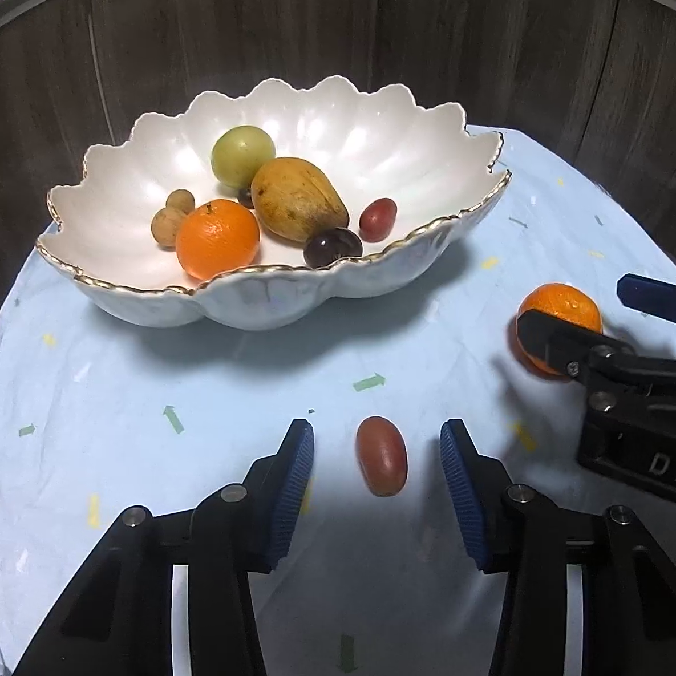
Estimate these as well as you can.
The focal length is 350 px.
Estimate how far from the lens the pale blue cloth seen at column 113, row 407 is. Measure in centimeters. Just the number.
13.1
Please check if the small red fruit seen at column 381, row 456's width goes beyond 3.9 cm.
no
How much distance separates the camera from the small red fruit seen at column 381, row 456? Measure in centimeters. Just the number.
12.0
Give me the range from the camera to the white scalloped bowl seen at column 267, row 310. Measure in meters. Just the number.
0.113
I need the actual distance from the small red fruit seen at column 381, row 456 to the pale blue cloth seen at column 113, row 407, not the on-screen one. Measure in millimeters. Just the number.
128
